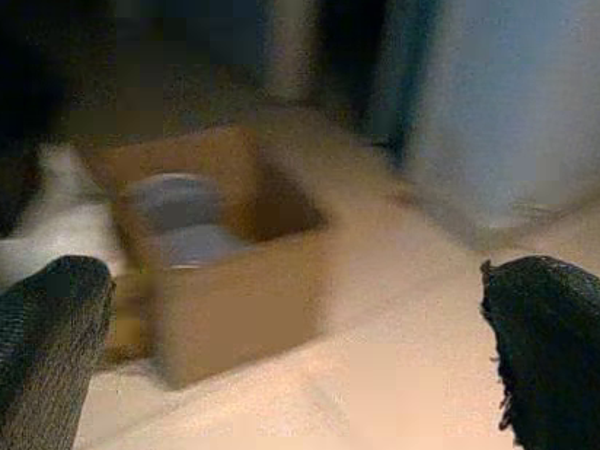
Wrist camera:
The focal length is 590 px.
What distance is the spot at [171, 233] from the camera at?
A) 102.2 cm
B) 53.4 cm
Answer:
A
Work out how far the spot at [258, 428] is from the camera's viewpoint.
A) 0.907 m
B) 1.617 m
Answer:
A
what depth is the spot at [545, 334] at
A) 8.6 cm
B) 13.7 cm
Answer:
A
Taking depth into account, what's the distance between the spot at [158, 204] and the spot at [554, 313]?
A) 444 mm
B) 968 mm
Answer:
B
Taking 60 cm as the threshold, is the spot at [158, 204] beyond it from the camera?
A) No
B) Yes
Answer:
B
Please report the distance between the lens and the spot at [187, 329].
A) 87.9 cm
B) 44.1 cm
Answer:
A
